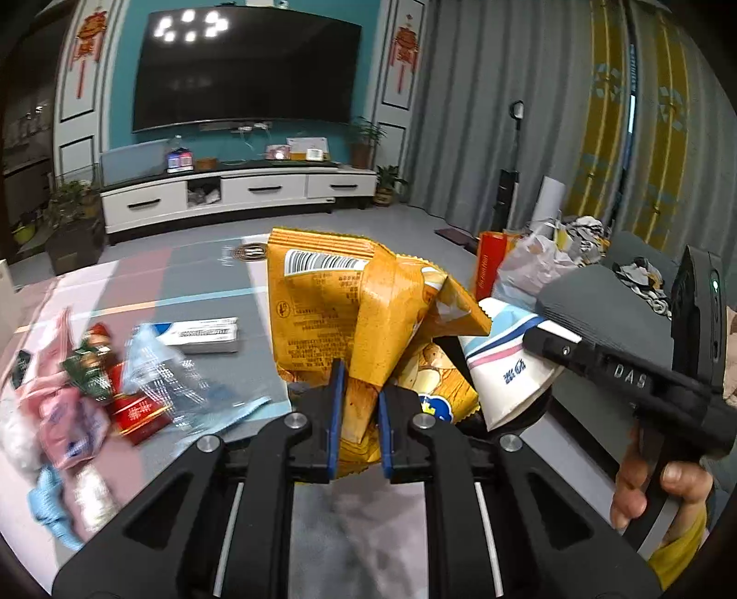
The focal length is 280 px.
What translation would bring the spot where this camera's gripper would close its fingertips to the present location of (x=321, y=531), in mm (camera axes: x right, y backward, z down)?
(-26, -23, 135)

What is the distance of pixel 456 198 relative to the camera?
8.541ft

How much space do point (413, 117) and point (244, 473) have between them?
3.372 metres

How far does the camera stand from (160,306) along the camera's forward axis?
0.341 m

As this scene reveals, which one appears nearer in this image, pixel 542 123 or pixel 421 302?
pixel 421 302

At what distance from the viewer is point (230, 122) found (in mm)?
1756

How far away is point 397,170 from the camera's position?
2.794 m

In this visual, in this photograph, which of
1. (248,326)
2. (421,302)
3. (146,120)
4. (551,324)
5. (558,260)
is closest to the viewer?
(421,302)

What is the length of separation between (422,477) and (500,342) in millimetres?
163

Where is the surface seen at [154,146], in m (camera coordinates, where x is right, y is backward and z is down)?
(-1.393, -1.378, -1.033)

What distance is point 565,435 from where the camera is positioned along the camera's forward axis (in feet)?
2.195

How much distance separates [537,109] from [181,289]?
2.705 metres

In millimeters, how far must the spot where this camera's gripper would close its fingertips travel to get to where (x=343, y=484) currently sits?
129

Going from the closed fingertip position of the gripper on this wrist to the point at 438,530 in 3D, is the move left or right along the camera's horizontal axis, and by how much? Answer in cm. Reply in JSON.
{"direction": "right", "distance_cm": 1.7}

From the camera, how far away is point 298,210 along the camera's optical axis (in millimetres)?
2194

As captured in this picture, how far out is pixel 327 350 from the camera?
11.4 centimetres

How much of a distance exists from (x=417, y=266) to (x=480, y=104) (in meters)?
2.922

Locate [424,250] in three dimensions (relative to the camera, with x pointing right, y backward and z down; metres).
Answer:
(0.465, -1.908, -0.322)

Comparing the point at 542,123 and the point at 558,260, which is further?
the point at 542,123

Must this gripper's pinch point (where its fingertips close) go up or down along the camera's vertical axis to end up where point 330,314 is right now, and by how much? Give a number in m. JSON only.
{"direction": "up", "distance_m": 0.028}

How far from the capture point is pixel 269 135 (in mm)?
1995

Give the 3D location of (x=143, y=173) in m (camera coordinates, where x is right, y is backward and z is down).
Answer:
(-1.489, -1.433, -0.869)

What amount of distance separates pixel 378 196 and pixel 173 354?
8.996ft

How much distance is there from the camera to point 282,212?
2122mm

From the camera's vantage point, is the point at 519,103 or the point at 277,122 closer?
the point at 519,103

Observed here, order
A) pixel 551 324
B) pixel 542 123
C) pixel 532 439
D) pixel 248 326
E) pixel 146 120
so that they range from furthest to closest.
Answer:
1. pixel 542 123
2. pixel 146 120
3. pixel 532 439
4. pixel 248 326
5. pixel 551 324

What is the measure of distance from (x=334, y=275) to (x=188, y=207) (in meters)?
2.051
